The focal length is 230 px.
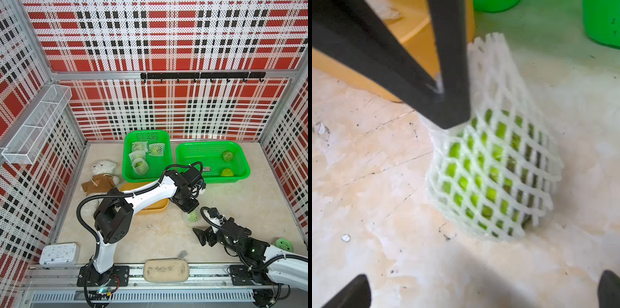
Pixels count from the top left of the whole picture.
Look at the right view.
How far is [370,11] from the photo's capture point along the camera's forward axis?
0.321 ft

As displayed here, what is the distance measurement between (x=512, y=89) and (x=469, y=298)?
120 millimetres

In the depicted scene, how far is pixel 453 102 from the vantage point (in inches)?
4.05

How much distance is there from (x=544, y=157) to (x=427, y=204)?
0.101 meters

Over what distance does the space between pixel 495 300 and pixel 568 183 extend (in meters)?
0.091

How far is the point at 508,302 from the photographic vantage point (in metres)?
0.139

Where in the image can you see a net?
(495,62)

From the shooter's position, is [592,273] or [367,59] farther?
[592,273]

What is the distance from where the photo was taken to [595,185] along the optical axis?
0.537ft

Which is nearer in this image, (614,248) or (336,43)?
(336,43)

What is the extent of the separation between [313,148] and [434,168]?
176 millimetres

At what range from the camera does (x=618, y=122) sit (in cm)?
18.7

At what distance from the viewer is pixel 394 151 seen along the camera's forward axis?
0.220 meters

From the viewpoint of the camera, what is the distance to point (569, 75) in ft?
0.741

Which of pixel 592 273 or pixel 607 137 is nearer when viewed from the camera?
pixel 592 273

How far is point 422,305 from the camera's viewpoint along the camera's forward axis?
148mm

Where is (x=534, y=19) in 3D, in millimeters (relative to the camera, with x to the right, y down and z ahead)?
(85, -154, 283)

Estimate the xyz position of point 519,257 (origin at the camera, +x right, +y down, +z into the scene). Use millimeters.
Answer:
(36, 64, 150)
